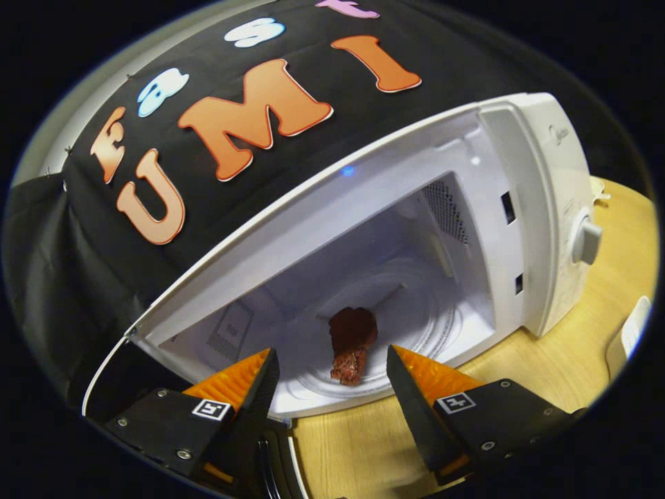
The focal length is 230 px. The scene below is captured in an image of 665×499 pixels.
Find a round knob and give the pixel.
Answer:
[586, 240]

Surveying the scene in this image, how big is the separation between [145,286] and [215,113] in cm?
73.6

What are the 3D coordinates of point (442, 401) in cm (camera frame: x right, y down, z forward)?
(4.5, 6.8, 6.2)

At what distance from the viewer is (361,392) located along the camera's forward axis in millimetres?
185

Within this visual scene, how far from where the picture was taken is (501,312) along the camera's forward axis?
148 millimetres

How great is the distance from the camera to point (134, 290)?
61.1 centimetres

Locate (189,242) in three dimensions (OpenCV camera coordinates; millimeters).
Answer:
(-430, -30, 588)

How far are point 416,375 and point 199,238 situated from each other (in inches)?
26.05

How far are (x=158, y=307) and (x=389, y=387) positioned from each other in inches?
8.33

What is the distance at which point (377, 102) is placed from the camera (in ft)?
1.45

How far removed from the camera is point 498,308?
0.482 ft

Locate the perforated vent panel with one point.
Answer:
[446, 208]

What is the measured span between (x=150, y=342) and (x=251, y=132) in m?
0.54

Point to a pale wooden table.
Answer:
(569, 360)

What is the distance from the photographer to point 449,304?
0.22 metres

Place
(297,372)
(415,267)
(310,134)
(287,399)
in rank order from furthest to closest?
(310,134) → (415,267) → (297,372) → (287,399)

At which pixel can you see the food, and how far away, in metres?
(351, 343), 0.236 metres

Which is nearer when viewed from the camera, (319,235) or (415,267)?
(319,235)

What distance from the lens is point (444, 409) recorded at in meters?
0.06

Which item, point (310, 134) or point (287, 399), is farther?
point (310, 134)

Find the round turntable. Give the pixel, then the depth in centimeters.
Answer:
(424, 326), 21.9 centimeters

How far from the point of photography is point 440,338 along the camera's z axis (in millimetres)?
195
